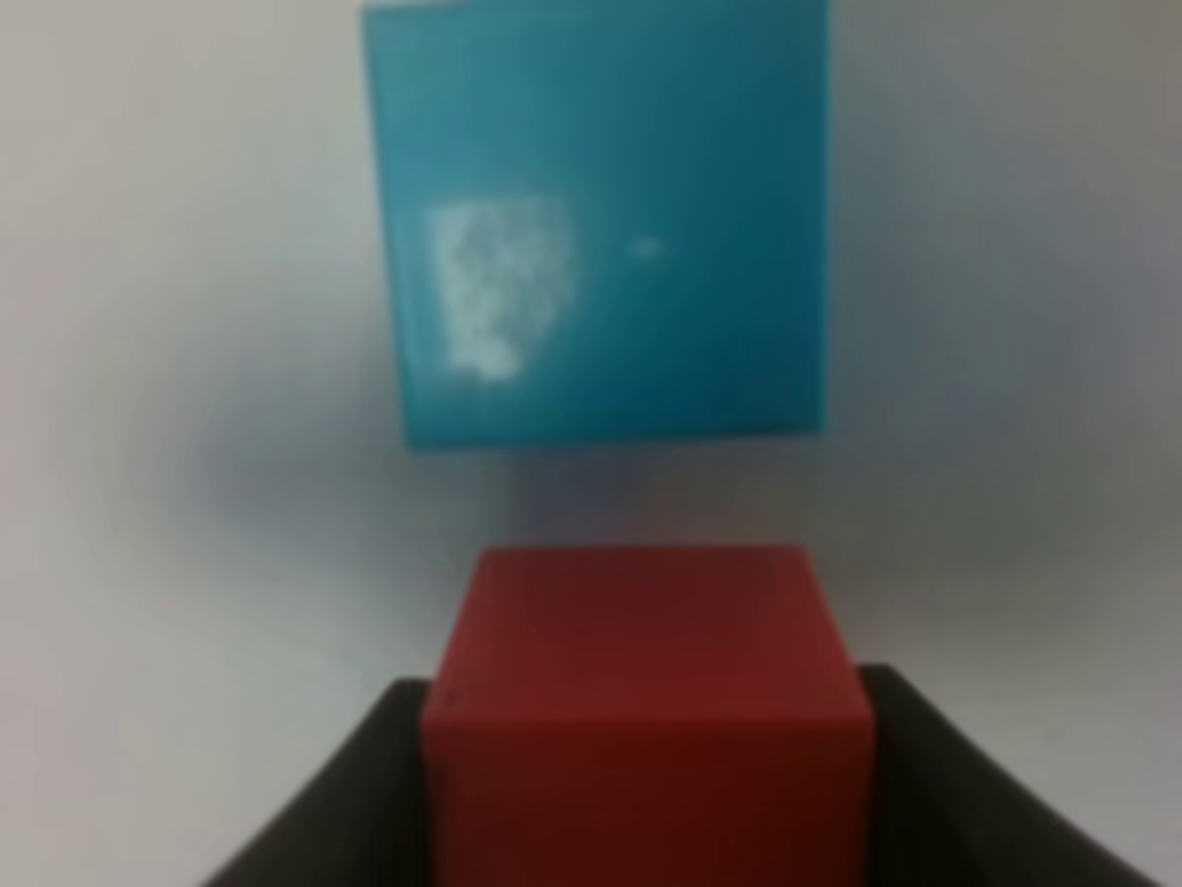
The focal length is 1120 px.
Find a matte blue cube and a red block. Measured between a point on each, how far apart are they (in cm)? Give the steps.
Matte blue cube: at (601, 167), depth ≈ 10.1 cm
Red block: at (675, 749), depth ≈ 11.2 cm
Offset in the image plane ≈ 5.5 cm
Depth offset = 11.2 - 10.1 = 1.1 cm
Total distance = √(offset in the image plane² + depth offset²) = √(5.5² + 1.1²) = 5.6 cm
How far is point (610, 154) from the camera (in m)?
0.100
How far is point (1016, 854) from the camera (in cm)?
10.1
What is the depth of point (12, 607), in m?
0.174
